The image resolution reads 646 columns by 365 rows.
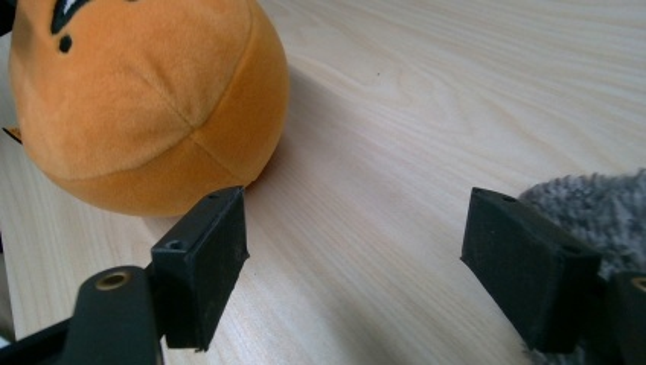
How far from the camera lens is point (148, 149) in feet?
0.386

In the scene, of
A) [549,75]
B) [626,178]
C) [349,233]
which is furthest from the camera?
[549,75]

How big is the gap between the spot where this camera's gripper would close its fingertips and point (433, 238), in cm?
5.1

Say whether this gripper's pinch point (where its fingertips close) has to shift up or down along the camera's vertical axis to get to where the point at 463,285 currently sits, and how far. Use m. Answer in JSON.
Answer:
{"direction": "down", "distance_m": 0.033}

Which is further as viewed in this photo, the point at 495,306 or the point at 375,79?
the point at 375,79

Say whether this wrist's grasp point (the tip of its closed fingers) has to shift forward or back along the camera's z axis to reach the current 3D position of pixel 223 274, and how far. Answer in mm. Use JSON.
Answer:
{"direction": "back", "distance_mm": 38}

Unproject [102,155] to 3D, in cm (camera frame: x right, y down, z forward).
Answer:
(-7.8, -0.9, 11.7)

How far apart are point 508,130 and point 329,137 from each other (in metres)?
0.091

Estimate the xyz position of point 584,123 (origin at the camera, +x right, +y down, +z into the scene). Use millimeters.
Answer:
(123, -27, 154)

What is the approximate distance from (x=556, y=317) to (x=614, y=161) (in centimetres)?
11.5

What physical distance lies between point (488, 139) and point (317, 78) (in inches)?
4.46

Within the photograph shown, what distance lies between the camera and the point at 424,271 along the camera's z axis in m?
0.134

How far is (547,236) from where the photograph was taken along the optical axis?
67mm

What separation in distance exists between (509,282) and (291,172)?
124 mm

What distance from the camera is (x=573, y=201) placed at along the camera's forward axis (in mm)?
110

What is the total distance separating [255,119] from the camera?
13.8 centimetres

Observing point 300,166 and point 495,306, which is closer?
point 495,306

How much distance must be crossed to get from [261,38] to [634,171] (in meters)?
0.163

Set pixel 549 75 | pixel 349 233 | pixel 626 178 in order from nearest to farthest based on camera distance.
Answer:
pixel 626 178 < pixel 349 233 < pixel 549 75

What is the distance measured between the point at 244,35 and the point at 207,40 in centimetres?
1.4

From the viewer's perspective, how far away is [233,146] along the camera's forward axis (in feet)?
0.436

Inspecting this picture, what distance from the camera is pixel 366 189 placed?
16.3cm

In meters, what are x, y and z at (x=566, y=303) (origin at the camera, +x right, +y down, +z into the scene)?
(0.047, 0.023, 0.063)

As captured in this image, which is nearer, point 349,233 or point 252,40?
point 252,40

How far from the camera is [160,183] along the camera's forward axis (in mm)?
128

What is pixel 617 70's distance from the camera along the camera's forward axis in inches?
6.57

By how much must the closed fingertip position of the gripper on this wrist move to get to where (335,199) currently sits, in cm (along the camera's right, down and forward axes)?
(-0.2, 0.2, 5.1)
